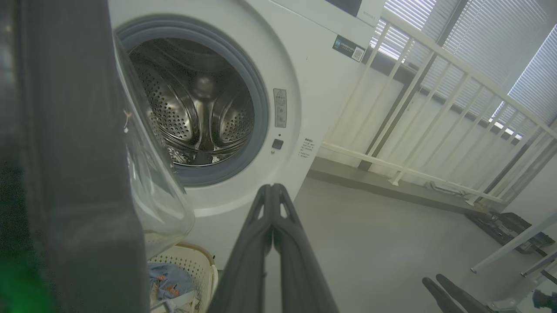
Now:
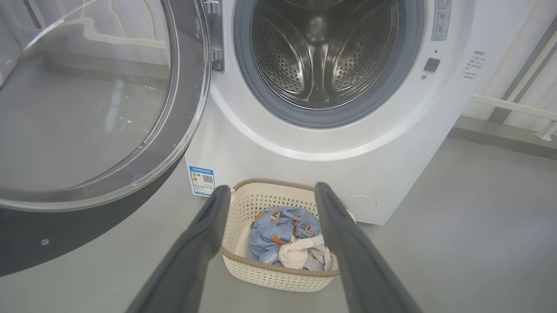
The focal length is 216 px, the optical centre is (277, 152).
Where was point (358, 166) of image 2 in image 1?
[226, 222]
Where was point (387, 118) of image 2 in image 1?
[248, 181]
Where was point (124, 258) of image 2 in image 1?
out of view
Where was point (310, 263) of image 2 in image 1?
out of view
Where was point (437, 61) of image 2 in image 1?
[281, 141]
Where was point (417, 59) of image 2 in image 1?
[266, 138]
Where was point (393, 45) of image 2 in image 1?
[248, 126]
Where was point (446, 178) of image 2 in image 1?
[319, 220]
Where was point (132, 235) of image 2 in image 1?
out of view
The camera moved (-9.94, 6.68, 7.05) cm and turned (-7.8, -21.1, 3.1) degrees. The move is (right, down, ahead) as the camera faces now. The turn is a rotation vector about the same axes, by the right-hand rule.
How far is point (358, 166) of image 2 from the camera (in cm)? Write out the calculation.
In image 1: (226, 222)
Lens distortion: small
With the camera's turn undone = (226, 222) rotated by (7.8, 21.1, -3.1) degrees = (310, 190)
Shift in x = 310 − 358 = -48 px
Pixels from centre = 310 − 277 = 33 px
Depth = (focal length × move right − pixels from centre × move ahead) / shift = (216 × (-9.94) − 33 × 7.05) / (-48) = (-2147.04 − 232.65) / (-48) = -2379.69 / (-48) = 49.6 cm
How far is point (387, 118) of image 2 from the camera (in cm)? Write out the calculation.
In image 1: (248, 181)
Lens distortion: small
With the camera's turn undone = (248, 181) rotated by (7.8, 21.1, -3.1) degrees = (329, 151)
Shift in x = 329 − 387 = -58 px
Pixels from centre = 329 − 277 = 52 px
Depth = (focal length × move right − pixels from centre × move ahead) / shift = (216 × (-9.94) − 52 × 7.05) / (-58) = (-2147.04 − 366.6) / (-58) = -2513.64 / (-58) = 43.3 cm
